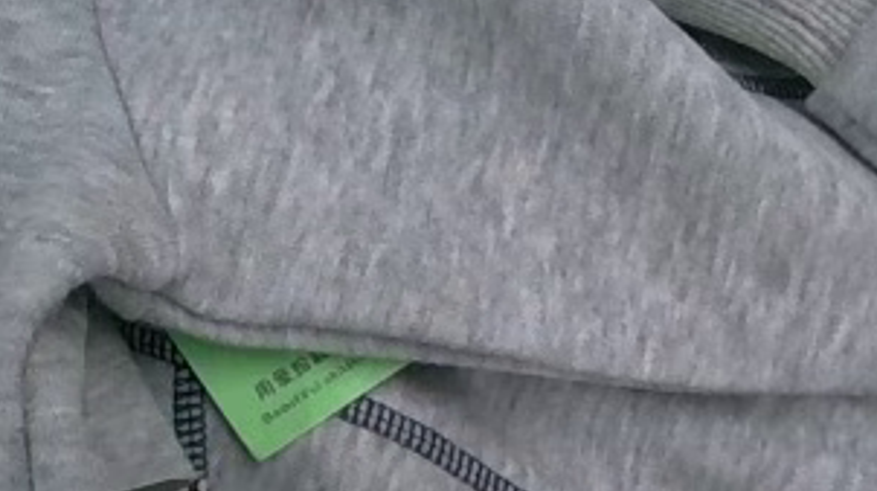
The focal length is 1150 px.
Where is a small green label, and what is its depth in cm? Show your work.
Position in the image: (271, 399)
Edges: (275, 451), (287, 352)
Span in the image = sqrt((287 - 275)^2 + (451 - 352)^2) = 100 px
Real span ≈ 1.7 cm
Depth = focal length * real span / span in the image = 1150 * 1.7 / 100 = 19.6 cm
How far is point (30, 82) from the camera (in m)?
0.181
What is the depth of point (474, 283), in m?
0.197
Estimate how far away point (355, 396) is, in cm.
19.8
